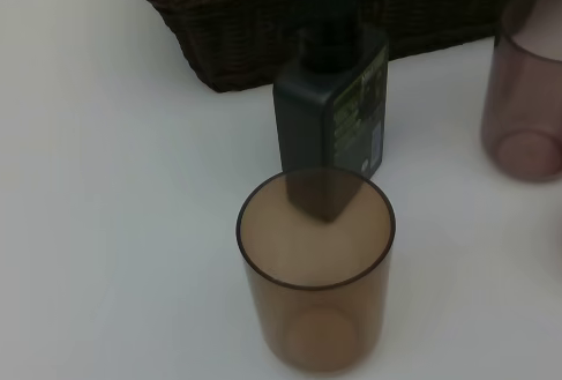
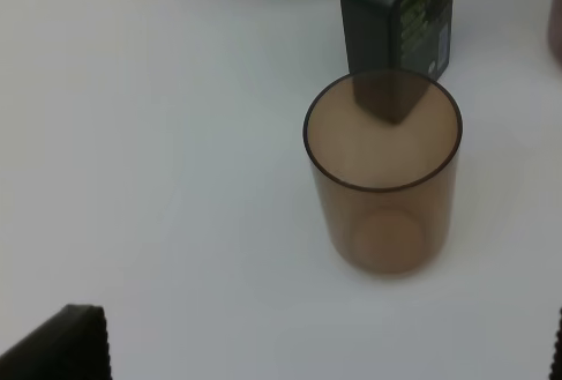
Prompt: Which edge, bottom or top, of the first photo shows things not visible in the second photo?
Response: Top.

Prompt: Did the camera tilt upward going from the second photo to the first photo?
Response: Yes.

